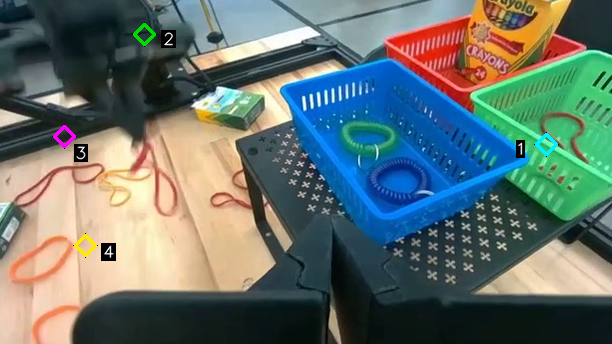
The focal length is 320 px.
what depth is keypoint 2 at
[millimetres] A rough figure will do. 295 mm
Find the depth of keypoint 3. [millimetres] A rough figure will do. 528 mm
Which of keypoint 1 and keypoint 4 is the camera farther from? keypoint 4
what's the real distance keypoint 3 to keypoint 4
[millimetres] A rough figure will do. 242 mm
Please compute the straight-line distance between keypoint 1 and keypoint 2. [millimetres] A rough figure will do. 337 mm
